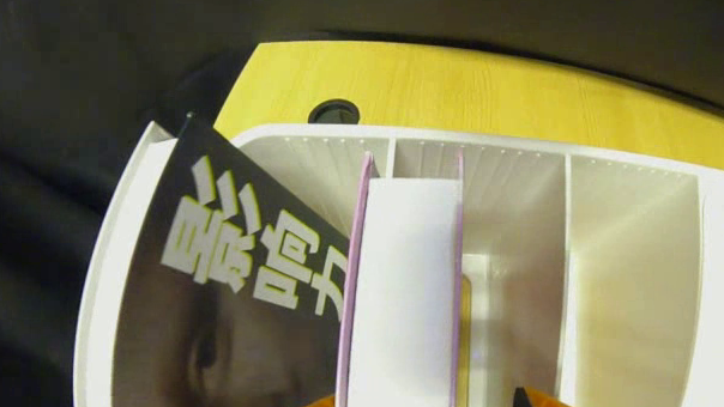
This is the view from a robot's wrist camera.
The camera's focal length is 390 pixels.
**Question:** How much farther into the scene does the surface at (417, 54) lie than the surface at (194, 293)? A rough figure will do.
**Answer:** Roughly 12 inches farther from the camera.

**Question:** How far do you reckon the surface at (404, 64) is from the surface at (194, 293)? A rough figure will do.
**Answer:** Close to 16 inches.

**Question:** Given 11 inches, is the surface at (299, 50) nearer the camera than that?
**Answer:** no

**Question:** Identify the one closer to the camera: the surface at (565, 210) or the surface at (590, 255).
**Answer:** the surface at (565, 210)

